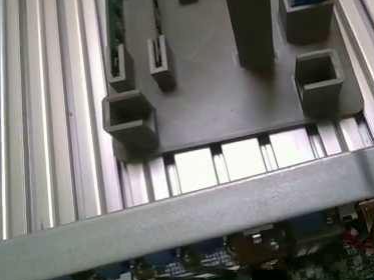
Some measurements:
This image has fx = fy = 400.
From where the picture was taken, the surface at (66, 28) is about 0.407 m away.
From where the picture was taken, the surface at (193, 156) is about 0.325 m away.
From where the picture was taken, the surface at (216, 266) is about 0.186 m away.
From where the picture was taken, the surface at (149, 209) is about 0.134 m away.
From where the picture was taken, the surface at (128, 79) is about 0.339 m away.
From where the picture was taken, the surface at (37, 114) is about 0.376 m away.
